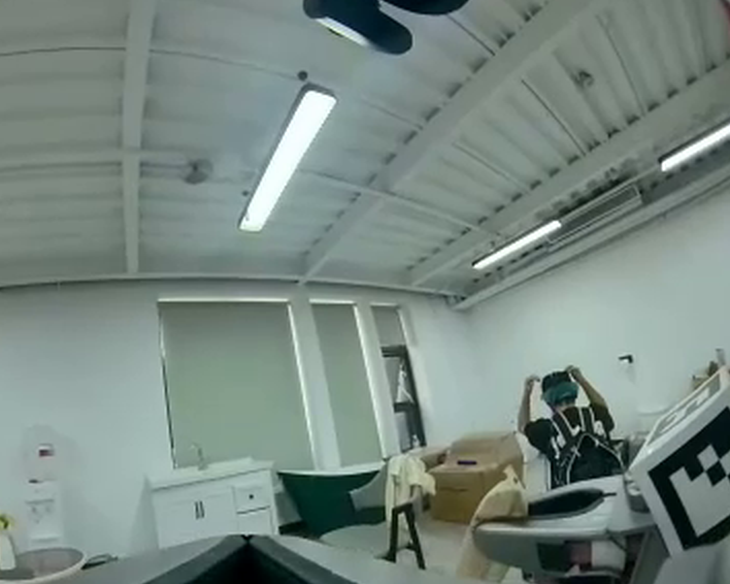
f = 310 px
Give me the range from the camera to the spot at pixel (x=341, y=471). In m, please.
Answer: 2.993
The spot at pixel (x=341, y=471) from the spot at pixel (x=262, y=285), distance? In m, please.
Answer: 2.324
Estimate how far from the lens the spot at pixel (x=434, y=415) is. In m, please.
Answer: 4.412
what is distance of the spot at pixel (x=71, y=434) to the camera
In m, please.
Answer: 1.598
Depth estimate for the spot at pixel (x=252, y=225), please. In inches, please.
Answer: 90.2
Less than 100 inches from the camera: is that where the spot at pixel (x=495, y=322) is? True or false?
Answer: False
